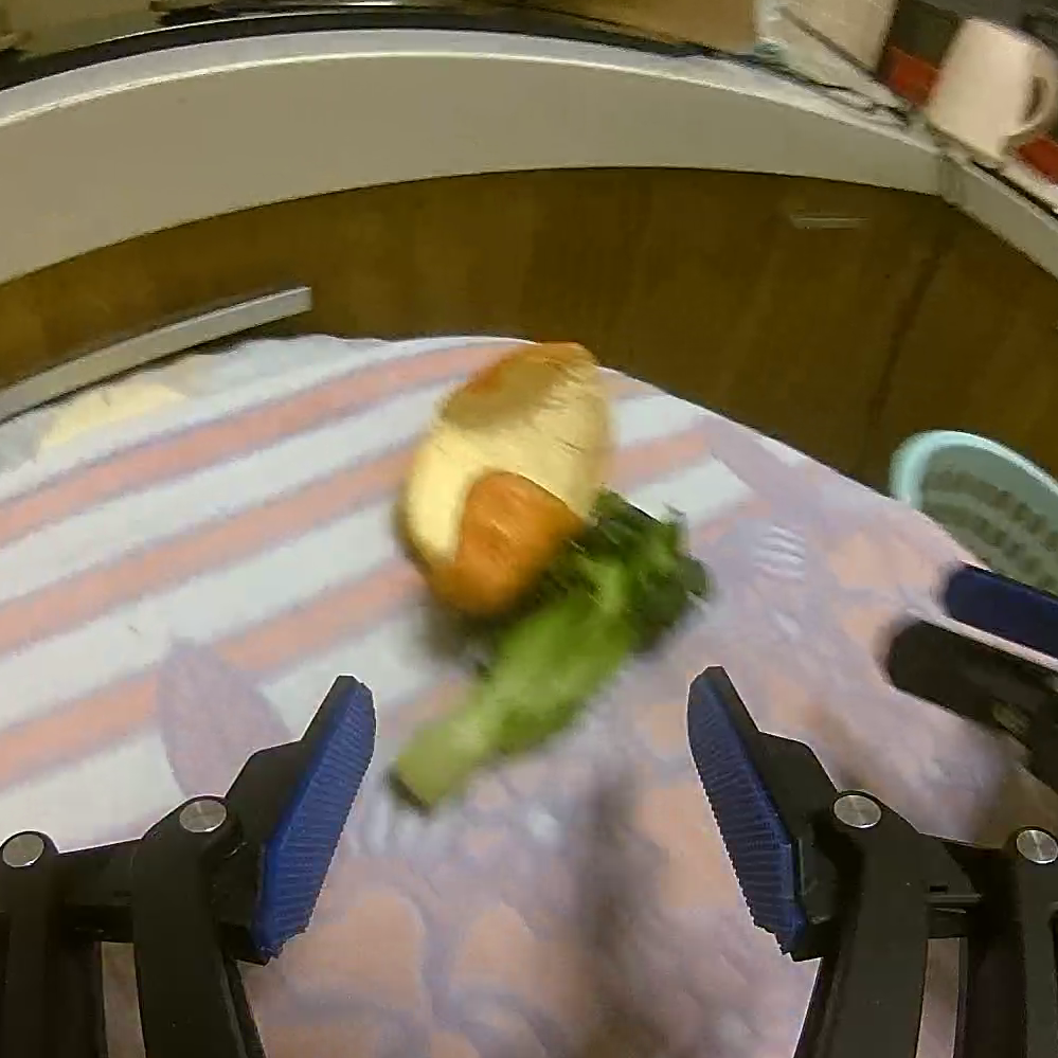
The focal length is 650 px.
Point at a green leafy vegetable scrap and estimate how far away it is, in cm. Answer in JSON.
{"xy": [534, 670], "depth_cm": 14.2}
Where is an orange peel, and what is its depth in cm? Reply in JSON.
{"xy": [507, 489], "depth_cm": 15.0}
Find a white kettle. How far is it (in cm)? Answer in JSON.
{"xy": [989, 88], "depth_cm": 61.7}
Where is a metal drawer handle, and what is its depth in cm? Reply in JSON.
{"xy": [131, 358], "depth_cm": 19.4}
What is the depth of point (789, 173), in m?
0.363
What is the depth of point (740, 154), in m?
0.322
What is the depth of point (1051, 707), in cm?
10.1
